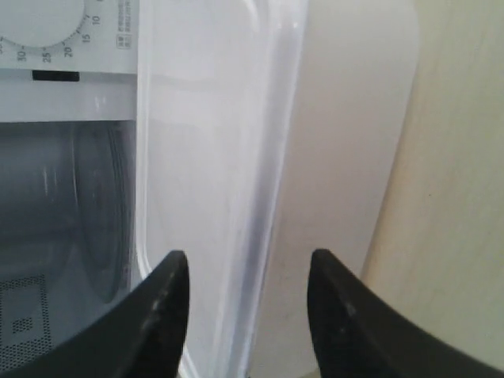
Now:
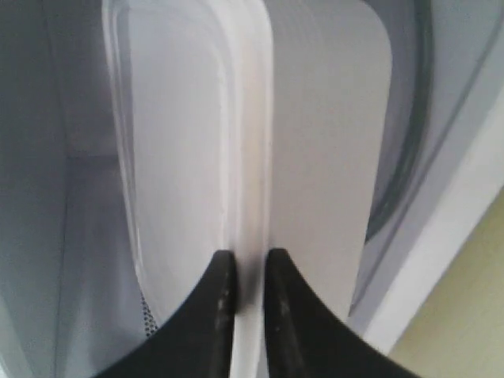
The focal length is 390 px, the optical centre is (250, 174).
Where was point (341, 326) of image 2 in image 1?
on the gripper
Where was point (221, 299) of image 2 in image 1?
on the gripper
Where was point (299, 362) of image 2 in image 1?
on the gripper
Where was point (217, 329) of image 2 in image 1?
on the gripper
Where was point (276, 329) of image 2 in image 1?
on the gripper
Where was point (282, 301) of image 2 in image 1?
on the gripper
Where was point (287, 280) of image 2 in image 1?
on the gripper
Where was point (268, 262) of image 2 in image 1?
on the gripper
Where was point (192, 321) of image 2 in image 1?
on the gripper
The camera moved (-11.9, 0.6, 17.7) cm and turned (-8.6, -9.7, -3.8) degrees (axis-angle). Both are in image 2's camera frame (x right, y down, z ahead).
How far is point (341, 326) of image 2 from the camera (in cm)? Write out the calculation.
In image 1: it moves with the camera, so can't triangulate
Estimated depth ~ 7.7 cm
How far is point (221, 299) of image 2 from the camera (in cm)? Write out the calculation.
In image 1: it moves with the camera, so can't triangulate
Estimated depth ~ 8.7 cm
